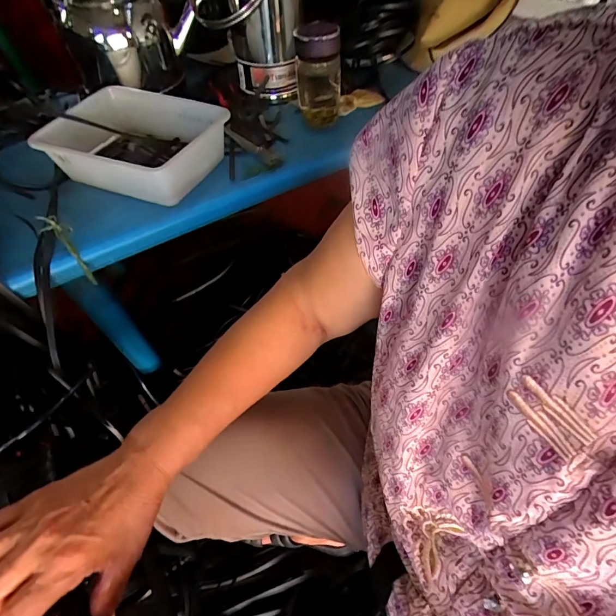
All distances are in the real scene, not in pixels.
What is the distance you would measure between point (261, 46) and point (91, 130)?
1.198ft

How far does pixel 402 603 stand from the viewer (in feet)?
1.063

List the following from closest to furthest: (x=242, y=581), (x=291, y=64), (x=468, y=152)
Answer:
(x=468, y=152)
(x=242, y=581)
(x=291, y=64)

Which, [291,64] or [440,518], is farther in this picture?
[291,64]

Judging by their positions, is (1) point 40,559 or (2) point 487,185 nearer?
(2) point 487,185

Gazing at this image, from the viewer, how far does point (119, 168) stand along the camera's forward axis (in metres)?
0.553

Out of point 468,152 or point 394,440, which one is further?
point 394,440

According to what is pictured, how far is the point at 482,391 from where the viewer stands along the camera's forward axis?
0.713 feet

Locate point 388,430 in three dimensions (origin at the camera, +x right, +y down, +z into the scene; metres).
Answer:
(0.059, 0.091, 0.271)

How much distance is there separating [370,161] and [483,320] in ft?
0.406

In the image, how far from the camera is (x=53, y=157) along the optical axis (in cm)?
60.8

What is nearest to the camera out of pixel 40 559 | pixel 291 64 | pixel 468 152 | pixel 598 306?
pixel 598 306

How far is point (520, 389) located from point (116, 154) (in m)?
0.757

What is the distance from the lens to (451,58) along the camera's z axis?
0.189 meters

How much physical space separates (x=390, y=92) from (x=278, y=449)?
0.816 m

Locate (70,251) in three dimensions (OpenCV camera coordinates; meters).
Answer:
(-0.344, -0.082, 0.531)

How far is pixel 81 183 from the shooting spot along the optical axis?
0.634 meters

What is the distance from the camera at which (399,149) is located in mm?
212

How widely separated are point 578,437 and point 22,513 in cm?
36.3

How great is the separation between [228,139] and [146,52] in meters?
0.304

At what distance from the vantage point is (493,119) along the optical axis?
6.94 inches

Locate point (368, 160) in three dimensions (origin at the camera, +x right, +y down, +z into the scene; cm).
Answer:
(4.0, -9.8, 24.4)

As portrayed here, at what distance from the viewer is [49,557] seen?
0.253 meters
